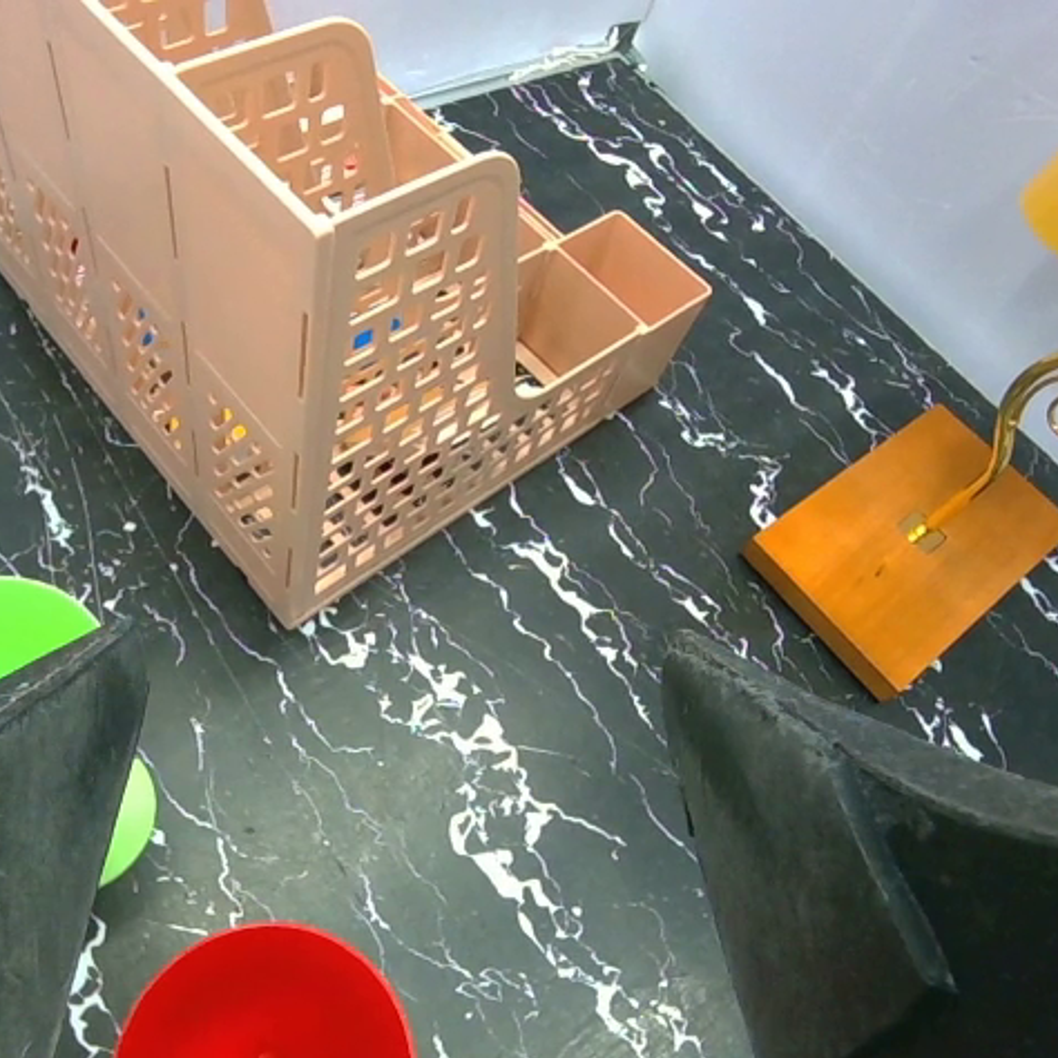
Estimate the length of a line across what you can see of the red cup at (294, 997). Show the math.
Physical span ≈ 7.1 cm
Edges: (141, 997), (396, 997)
Span in pixels = 396 − 141 = 255 px
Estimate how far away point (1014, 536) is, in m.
0.561
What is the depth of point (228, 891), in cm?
40.5
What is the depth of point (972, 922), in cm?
6.6
